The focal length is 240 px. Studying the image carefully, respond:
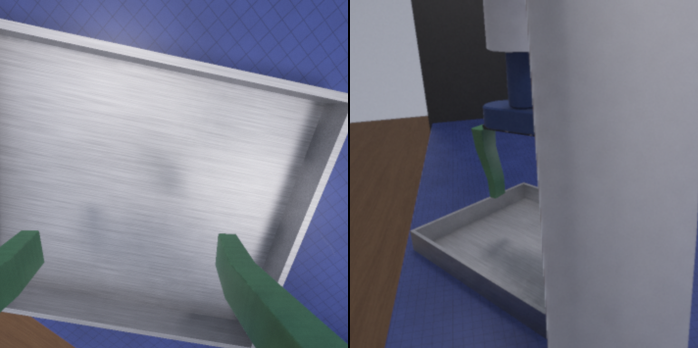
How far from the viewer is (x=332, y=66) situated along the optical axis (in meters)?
0.165

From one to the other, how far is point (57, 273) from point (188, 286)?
119mm

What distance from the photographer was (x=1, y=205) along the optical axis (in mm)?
189

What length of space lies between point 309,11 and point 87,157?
17.8 cm

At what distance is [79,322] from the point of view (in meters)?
0.191

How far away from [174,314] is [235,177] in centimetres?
13.8

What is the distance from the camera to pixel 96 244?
0.655ft

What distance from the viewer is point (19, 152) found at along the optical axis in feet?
0.579

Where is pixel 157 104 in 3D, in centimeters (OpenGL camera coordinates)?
(-1.2, 4.9, -16.8)

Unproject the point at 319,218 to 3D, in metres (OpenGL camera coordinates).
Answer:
(0.119, -0.036, -0.198)

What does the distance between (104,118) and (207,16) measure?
0.096 meters

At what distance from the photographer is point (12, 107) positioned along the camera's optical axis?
0.167 m

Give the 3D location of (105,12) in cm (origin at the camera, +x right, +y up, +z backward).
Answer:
(-4.5, 10.5, -15.5)

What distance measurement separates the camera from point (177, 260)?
0.671 feet

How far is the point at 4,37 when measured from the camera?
0.155 m

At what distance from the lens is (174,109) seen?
0.555 feet

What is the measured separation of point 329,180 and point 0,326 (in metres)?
1.545

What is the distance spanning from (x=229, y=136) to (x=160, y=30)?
0.085m
